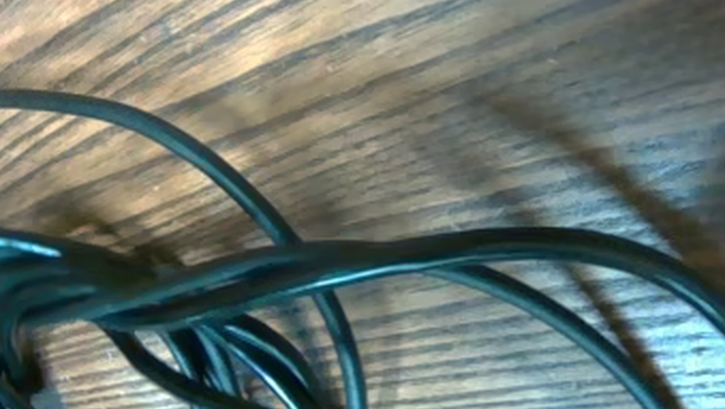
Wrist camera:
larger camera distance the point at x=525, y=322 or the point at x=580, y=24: The point at x=525, y=322
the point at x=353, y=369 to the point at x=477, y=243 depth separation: 27 mm
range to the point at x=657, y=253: 110 mm
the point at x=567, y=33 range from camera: 102 mm
